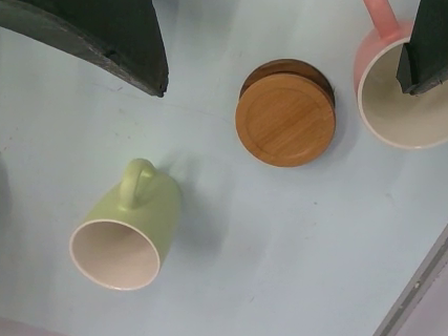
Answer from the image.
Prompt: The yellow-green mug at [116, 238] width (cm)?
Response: It measures about 7.7 cm.

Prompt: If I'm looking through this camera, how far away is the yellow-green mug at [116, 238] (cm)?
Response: The yellow-green mug at [116, 238] sits about 40.4 cm away.

